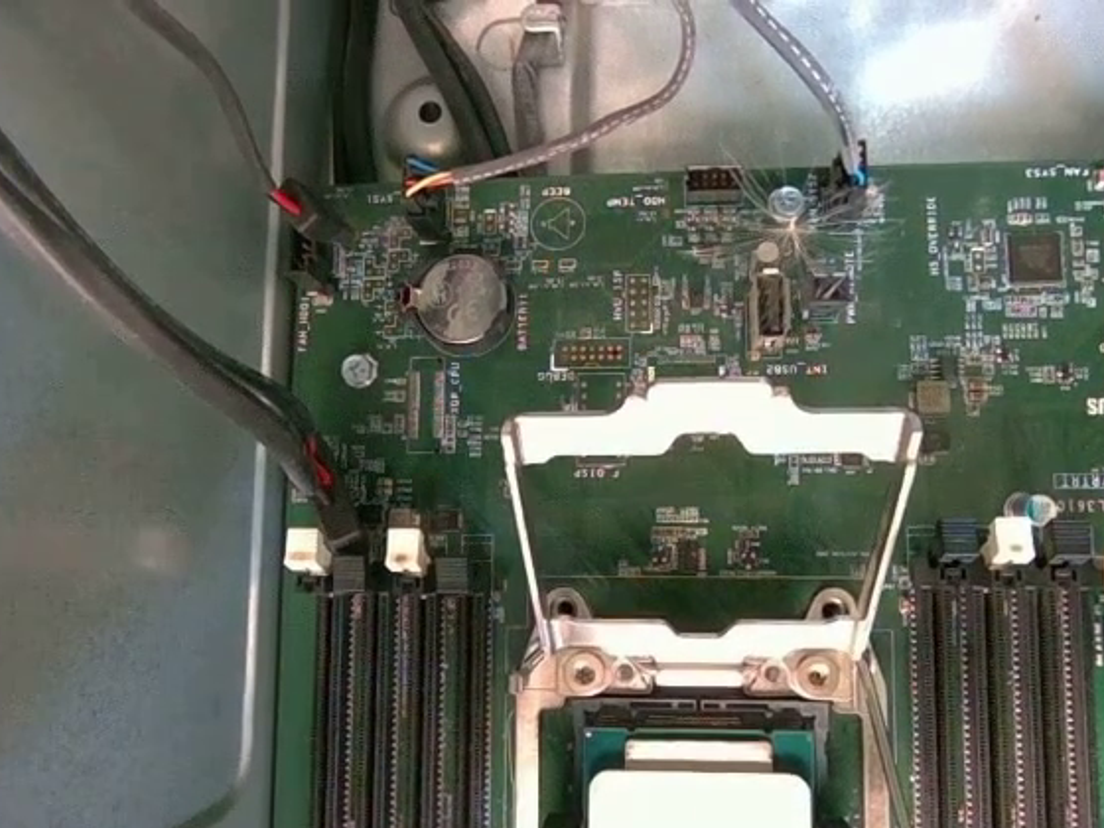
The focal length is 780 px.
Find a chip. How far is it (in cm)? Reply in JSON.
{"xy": [1032, 251], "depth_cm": 16.3}
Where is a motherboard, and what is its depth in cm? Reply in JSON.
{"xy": [1028, 306], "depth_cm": 16.2}
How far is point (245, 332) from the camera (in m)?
0.16
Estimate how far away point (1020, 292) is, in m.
0.16
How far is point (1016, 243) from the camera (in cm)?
16.3
